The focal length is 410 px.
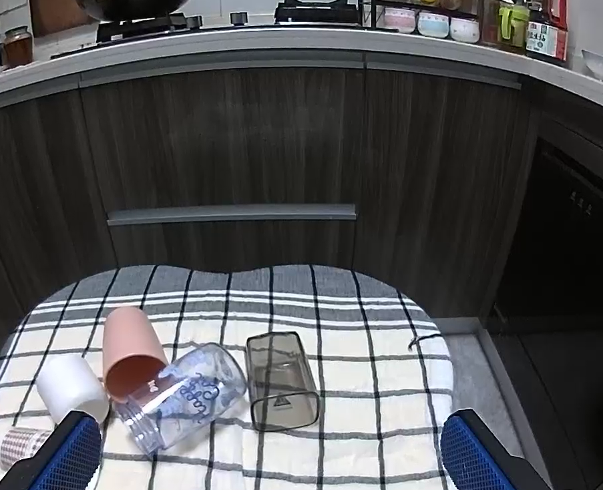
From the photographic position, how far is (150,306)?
546mm

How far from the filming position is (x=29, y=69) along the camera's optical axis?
2.244 feet

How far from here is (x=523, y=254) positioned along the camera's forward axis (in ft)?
2.93

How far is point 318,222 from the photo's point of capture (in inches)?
37.34

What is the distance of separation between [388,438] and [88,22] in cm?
146.1

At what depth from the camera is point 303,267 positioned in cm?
63.0

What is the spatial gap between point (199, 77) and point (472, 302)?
35.60 inches

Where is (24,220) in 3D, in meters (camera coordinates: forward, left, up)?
(0.894, 0.713, 0.085)

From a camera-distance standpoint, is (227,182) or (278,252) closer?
(227,182)

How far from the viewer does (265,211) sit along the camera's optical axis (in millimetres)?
927

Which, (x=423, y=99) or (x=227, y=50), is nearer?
(x=227, y=50)

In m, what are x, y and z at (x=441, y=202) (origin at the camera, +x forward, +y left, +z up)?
(0.929, -0.330, 0.105)

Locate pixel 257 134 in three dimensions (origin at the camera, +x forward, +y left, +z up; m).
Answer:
(0.836, 0.089, 0.232)

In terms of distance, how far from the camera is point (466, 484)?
86mm

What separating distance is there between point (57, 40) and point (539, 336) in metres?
1.70

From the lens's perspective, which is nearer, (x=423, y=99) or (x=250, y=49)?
(x=250, y=49)

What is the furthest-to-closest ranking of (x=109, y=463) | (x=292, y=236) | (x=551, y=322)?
1. (x=292, y=236)
2. (x=551, y=322)
3. (x=109, y=463)

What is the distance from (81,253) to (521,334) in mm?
1127

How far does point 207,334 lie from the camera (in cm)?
49.9

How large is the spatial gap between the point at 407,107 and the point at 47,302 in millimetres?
767

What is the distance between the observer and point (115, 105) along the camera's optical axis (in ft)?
2.54

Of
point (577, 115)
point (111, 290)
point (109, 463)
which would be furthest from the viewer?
point (577, 115)

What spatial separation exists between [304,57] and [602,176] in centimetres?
60.1
